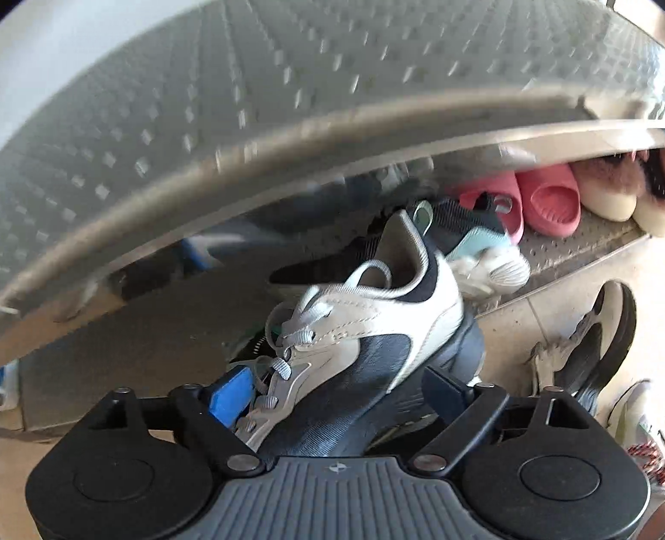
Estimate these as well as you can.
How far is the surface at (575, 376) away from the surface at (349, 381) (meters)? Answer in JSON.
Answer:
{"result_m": 0.265}
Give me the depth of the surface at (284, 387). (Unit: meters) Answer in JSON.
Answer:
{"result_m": 0.145}
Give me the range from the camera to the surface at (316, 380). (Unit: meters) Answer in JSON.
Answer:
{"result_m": 0.148}
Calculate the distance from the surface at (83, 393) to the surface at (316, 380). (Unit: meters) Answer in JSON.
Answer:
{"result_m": 0.439}
